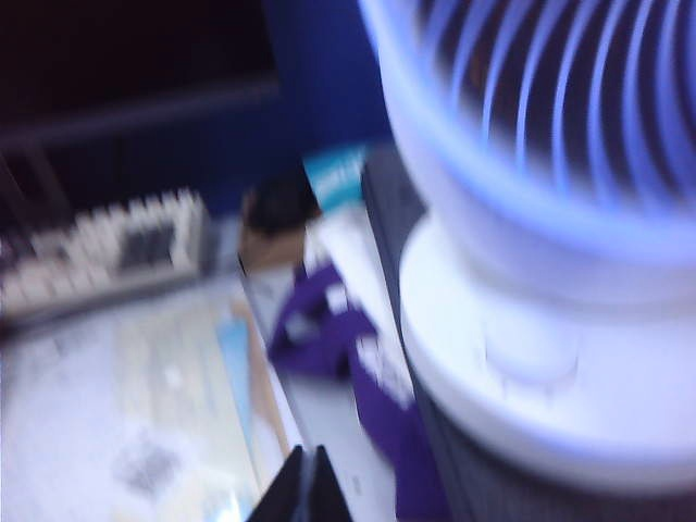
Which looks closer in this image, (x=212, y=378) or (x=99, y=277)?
(x=212, y=378)

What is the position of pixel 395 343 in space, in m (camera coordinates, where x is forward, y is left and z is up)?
(0.328, -0.027, -0.056)

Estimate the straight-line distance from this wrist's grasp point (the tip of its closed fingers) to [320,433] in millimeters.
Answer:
252

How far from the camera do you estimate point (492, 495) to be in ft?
0.75

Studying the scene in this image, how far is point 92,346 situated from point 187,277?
0.354ft

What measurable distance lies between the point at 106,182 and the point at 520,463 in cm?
57.0

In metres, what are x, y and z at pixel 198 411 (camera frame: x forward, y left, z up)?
(0.355, 0.111, -0.109)

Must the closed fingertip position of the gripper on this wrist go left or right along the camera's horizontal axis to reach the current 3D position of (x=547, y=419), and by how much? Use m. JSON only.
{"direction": "right", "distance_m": 0.091}

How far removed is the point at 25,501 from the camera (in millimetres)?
314

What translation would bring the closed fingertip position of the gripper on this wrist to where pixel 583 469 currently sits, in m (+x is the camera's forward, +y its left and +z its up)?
(0.115, -0.106, -0.052)

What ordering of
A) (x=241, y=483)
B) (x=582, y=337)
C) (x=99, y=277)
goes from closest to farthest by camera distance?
(x=582, y=337), (x=241, y=483), (x=99, y=277)

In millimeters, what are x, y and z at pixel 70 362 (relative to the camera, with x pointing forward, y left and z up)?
(434, 248, -90)

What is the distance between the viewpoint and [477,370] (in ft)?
0.76

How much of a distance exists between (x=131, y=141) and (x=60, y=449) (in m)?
0.37

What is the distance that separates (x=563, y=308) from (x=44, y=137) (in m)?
0.47

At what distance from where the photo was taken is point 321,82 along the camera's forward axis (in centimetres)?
60.6

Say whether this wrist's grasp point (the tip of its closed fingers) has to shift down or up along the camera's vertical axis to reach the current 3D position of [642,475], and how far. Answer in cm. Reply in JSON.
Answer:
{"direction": "down", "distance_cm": 5.2}

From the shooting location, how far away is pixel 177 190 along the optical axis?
633mm

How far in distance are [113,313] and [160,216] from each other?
13.0 cm

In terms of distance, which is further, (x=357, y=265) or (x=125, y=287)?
(x=125, y=287)

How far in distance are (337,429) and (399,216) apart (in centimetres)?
16.8

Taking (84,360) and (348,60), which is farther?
(348,60)

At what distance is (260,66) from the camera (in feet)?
1.55

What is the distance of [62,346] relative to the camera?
1.507 ft

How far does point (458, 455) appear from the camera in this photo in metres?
0.25

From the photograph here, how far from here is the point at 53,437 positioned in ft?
1.18

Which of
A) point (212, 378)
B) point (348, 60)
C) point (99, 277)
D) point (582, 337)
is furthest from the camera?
point (348, 60)
